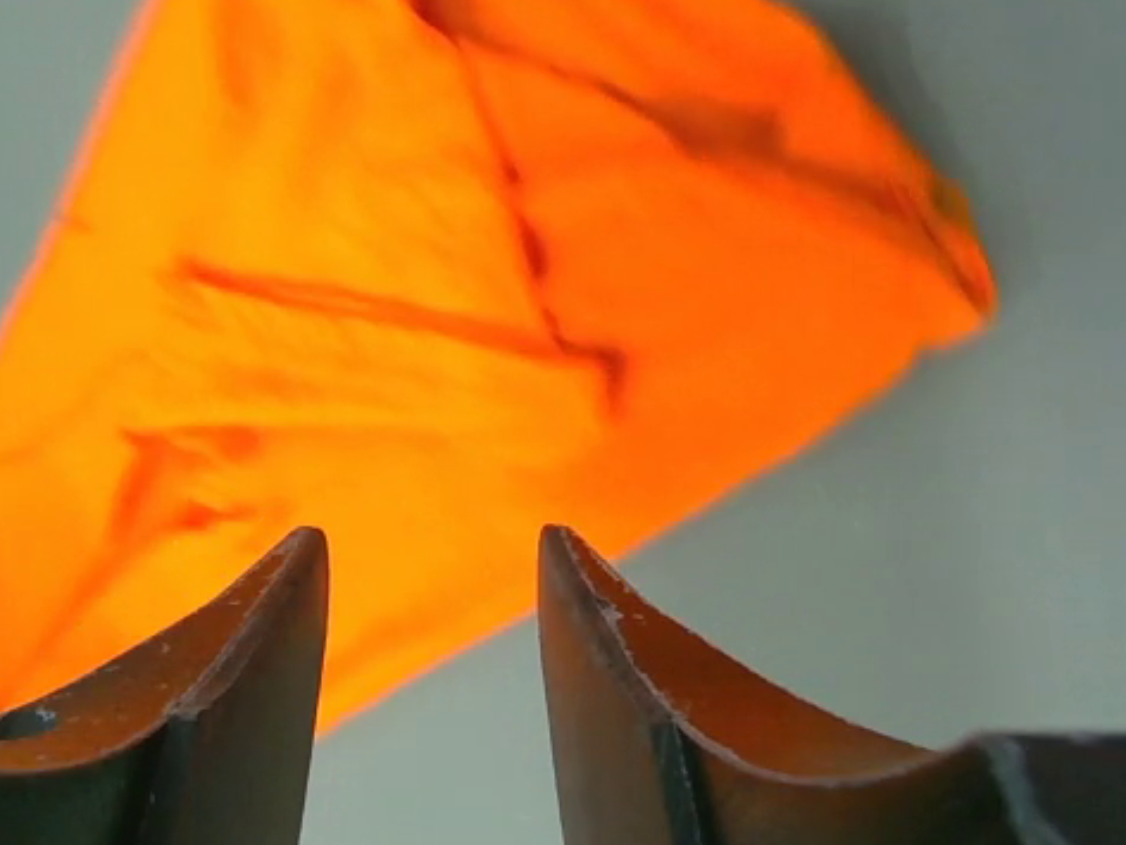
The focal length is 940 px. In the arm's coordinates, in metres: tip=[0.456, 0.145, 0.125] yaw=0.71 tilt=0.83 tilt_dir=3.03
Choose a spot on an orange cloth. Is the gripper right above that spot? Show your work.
Orange cloth: pixel (479, 227)
Spot straight below the gripper: (677, 405)
Gap right in the picture ≈ -0.055 m
Gap up in the picture ≈ 0.039 m
Picture right, in the arm's axes = (cos(yaw), sin(yaw)) = (cos(0.71), sin(0.71)) = (0.758, 0.652)
Picture up, in the arm's axes = (-sin(yaw), cos(yaw)) = (-0.652, 0.758)
Move = gap right × picture right + gap up × picture up = -0.055 × (0.758, 0.652) + 0.039 × (-0.652, 0.758) = (-0.067, -0.006) m
New position = tip + move = (0.456, 0.145) + (-0.067, -0.006) = (0.389, 0.139) m
Distance to move = √((-0.067)² + (-0.006)²) = 0.067 m
Lined up (within 0.02 m)? 0.067 ≥ 0.02, so no
